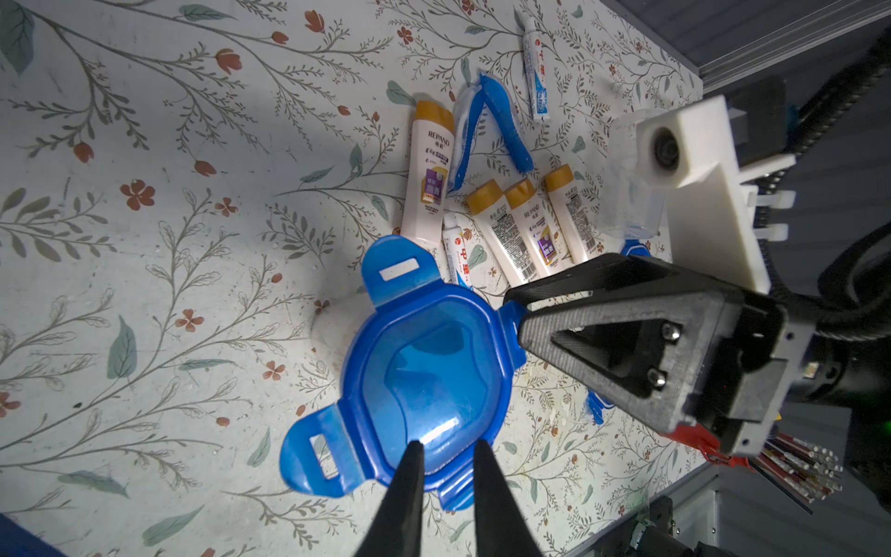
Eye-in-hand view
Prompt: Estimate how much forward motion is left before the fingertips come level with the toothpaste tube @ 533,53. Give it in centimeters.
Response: 35.9

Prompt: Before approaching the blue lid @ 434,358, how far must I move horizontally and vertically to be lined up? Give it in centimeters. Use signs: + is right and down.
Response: (-0.4, -0.2)

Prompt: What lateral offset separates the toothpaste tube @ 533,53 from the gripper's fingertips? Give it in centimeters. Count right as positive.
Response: 10.2

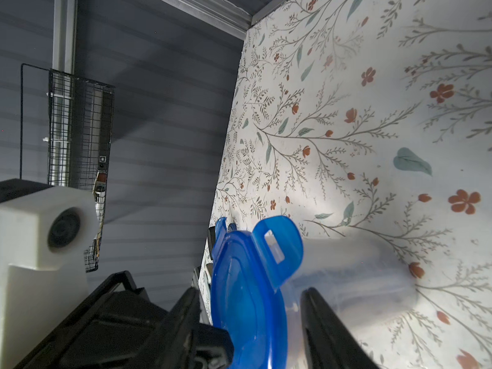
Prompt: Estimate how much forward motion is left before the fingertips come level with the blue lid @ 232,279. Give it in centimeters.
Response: 2.8

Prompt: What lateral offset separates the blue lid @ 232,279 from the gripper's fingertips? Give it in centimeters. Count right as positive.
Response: -1.4

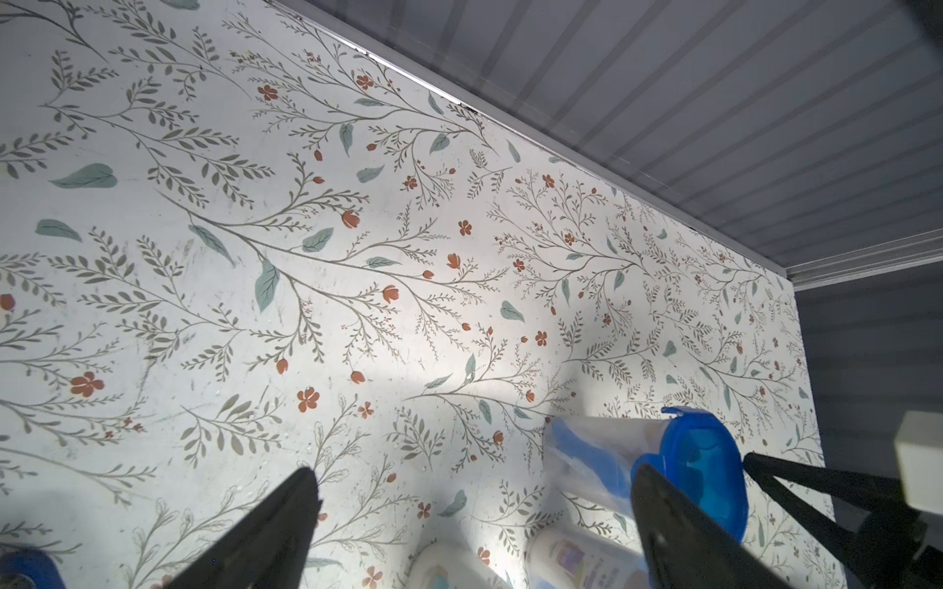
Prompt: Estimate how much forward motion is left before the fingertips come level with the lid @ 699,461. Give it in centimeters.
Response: 9.2

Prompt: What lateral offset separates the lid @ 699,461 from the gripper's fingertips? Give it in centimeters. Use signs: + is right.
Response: 15.8

